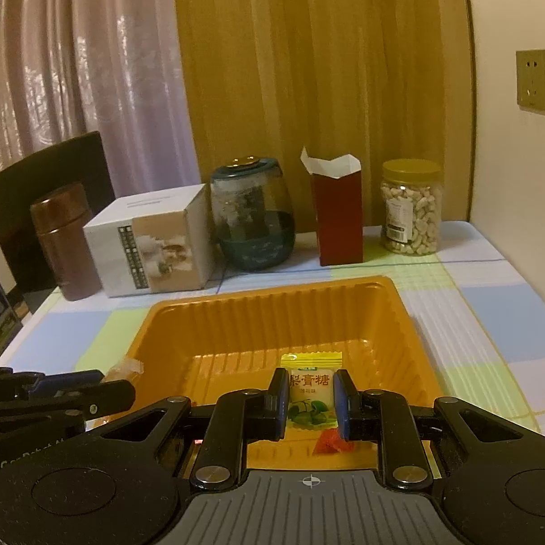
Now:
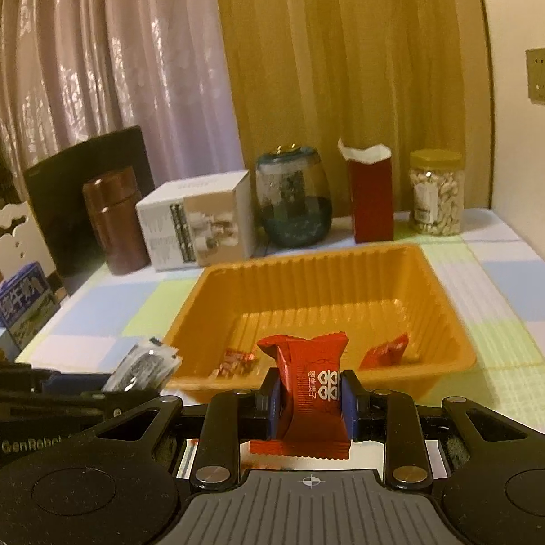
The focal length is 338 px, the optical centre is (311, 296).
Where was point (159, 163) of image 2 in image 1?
[123, 170]
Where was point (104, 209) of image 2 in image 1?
[53, 230]
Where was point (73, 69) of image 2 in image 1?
[38, 69]
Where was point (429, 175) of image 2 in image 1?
[403, 189]
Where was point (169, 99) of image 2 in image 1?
[133, 101]
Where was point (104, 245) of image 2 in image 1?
[55, 268]
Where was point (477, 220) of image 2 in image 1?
[455, 235]
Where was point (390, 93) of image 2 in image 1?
[362, 97]
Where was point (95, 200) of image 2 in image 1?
[43, 220]
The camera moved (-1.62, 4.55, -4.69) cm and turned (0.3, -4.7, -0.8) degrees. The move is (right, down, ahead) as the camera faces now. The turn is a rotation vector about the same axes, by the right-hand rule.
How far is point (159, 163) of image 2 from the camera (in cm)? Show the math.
In image 1: (123, 170)
Lens distortion: too large to triangulate
Estimated depth ≈ 144.2 cm
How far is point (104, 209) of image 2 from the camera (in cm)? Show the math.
In image 1: (53, 230)
Lens distortion: too large to triangulate
Estimated depth ≈ 52.2 cm
